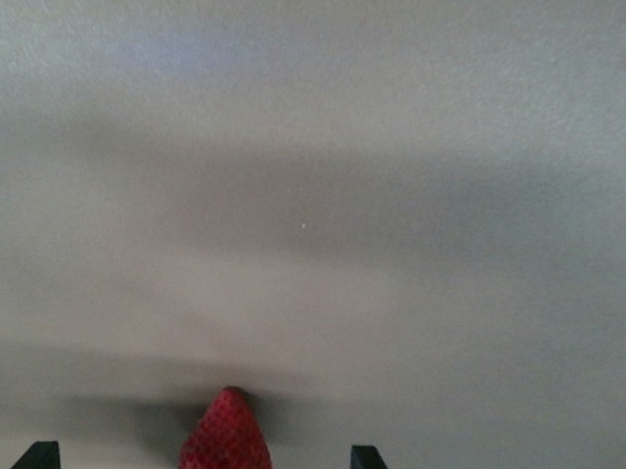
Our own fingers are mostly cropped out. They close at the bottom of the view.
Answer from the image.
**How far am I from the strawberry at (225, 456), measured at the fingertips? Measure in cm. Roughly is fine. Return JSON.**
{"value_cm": 1}

